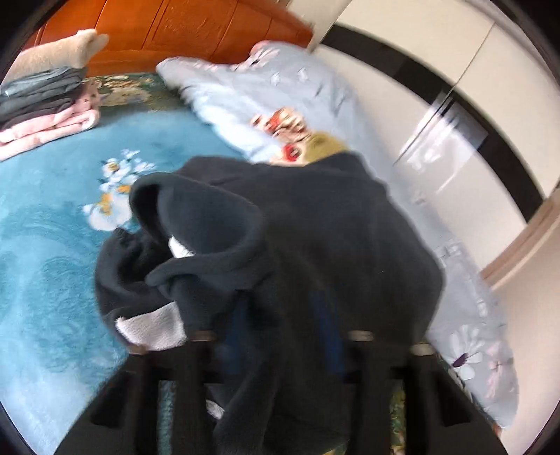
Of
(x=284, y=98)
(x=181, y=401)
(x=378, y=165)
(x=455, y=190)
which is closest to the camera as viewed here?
(x=181, y=401)

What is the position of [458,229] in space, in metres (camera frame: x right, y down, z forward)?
(1.297, -0.061, 1.148)

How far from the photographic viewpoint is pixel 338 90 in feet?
2.584

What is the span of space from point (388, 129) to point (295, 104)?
1030 millimetres

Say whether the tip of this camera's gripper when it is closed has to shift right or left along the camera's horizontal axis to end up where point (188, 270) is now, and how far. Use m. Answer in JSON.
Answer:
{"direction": "left", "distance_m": 0.047}

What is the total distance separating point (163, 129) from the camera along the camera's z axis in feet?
1.364

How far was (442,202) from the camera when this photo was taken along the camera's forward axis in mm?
1185

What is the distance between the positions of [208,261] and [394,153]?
5.360 ft

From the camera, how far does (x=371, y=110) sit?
51.84 inches

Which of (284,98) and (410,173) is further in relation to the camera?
(410,173)

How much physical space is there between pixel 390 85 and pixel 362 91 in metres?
0.238

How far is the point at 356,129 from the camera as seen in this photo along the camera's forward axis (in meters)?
0.797

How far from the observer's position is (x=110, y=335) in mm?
140

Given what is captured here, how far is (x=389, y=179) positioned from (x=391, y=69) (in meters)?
1.108

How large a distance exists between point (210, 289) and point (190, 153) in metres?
0.384

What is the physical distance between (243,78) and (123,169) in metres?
0.664

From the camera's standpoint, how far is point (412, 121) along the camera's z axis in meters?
1.150

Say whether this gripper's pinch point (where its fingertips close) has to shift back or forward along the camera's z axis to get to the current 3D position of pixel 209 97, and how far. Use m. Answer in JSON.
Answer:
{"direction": "forward", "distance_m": 0.362}

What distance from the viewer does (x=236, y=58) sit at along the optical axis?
971mm

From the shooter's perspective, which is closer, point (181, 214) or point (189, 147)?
point (181, 214)

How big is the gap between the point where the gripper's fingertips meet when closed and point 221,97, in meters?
0.598

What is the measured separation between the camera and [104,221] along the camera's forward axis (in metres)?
0.213

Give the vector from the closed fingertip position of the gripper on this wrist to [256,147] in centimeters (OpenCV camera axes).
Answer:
(-4.7, -22.1, 28.2)

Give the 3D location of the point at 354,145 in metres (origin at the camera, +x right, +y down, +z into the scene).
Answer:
(0.305, -0.373, 0.776)

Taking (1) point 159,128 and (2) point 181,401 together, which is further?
(1) point 159,128

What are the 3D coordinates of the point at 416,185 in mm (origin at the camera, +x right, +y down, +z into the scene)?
(989, -374, 1286)

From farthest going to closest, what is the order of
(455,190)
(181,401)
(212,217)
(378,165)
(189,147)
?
(455,190) → (378,165) → (189,147) → (212,217) → (181,401)
